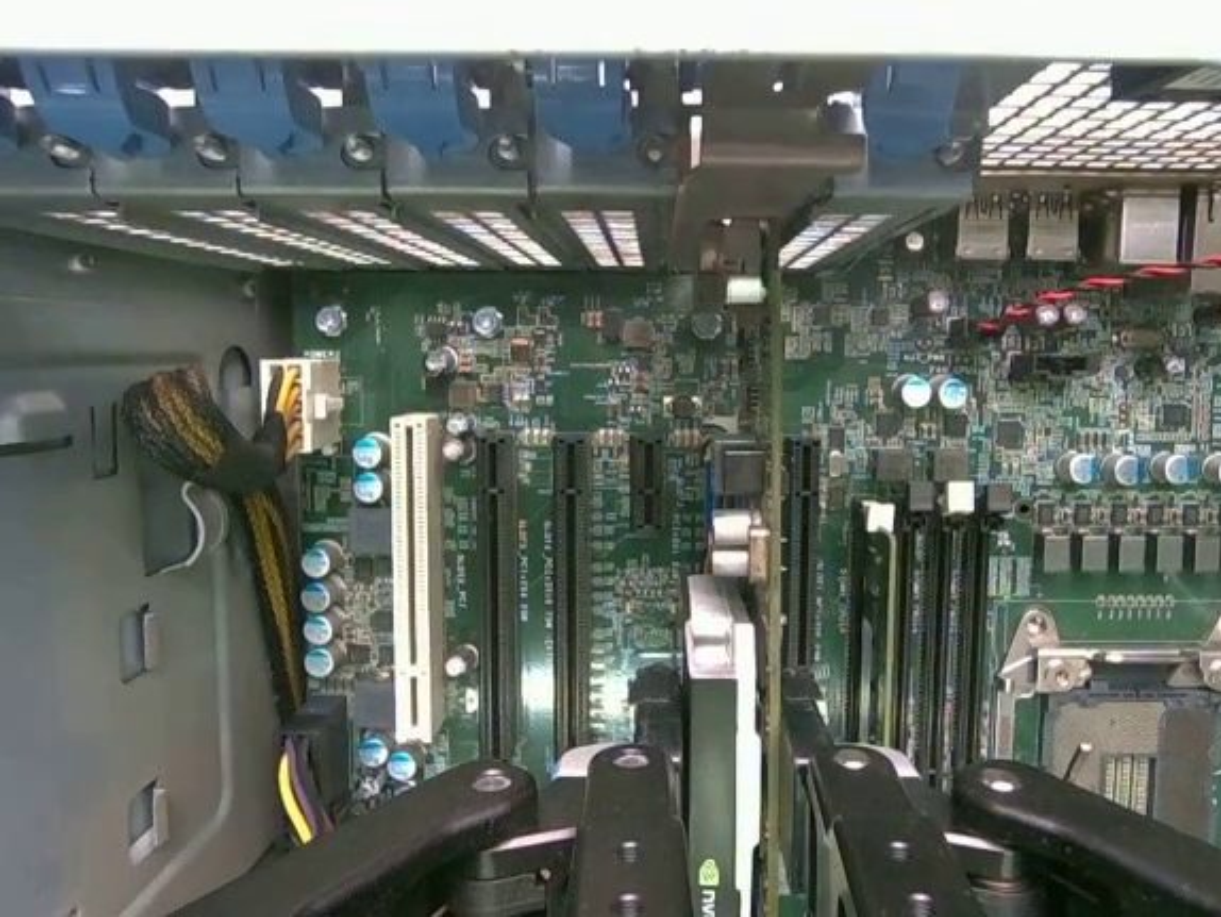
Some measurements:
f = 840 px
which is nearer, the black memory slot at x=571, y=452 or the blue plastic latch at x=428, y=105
the blue plastic latch
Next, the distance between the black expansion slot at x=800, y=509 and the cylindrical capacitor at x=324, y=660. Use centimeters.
13.4 cm
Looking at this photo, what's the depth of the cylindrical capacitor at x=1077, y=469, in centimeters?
22.1 cm
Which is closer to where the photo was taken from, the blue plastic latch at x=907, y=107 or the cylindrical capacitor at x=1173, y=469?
the blue plastic latch
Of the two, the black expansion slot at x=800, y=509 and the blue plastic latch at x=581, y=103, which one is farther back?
the black expansion slot
